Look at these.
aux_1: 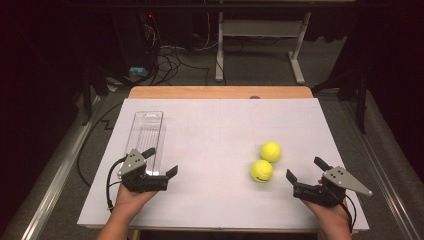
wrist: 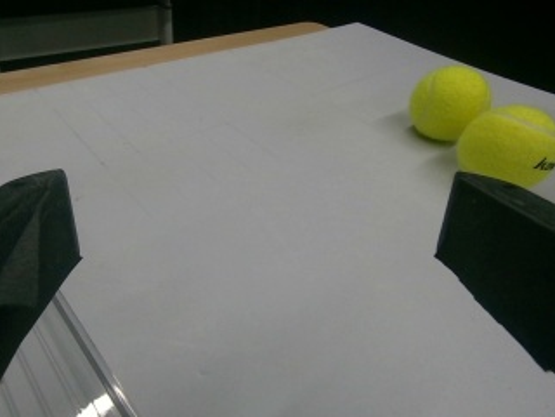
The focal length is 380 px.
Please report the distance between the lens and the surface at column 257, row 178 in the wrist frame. 0.292 meters
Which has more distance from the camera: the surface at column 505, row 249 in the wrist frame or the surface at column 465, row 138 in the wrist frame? the surface at column 465, row 138 in the wrist frame
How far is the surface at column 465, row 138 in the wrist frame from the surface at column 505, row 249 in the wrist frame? 0.253 meters
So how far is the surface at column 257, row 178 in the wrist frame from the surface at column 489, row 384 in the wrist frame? 0.190 meters
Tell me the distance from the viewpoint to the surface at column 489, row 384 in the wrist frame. 0.194 meters
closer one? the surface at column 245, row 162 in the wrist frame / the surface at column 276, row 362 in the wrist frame the surface at column 276, row 362 in the wrist frame
